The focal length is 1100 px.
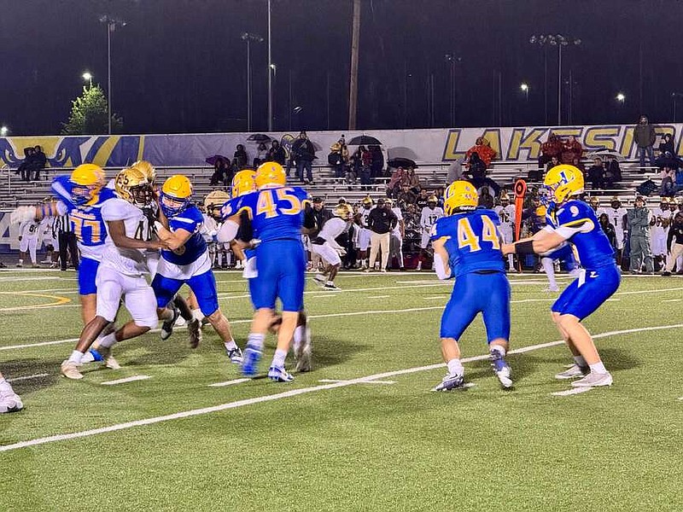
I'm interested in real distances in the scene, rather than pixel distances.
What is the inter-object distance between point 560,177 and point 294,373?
281 cm

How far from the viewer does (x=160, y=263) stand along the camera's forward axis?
34.8 feet

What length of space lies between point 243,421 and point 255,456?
1118 millimetres

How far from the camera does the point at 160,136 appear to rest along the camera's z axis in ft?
116

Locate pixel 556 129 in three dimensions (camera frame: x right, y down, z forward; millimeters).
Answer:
(6335, -3740, 32438)

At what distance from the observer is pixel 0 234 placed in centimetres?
3500

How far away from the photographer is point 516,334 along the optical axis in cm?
1250

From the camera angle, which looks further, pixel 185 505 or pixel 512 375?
pixel 512 375

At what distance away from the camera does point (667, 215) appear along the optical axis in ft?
87.9

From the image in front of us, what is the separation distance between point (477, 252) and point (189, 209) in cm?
296

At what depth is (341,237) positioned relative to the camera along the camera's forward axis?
2773 centimetres

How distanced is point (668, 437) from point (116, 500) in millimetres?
3411

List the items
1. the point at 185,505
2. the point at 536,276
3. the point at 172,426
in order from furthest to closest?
the point at 536,276 → the point at 172,426 → the point at 185,505

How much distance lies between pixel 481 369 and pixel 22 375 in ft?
13.2

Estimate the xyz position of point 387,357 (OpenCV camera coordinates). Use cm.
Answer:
(44, 98, 1067)

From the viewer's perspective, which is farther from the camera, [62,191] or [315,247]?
[315,247]

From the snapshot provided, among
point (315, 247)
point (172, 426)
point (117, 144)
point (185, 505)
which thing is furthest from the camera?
point (117, 144)

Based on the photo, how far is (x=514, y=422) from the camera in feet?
23.6

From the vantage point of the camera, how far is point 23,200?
3600 cm

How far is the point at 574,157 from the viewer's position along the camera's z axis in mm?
31328

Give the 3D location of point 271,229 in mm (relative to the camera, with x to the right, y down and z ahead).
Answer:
(-589, -225, 9195)

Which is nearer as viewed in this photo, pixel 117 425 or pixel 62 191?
pixel 117 425

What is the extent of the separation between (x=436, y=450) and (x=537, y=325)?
7.41 metres
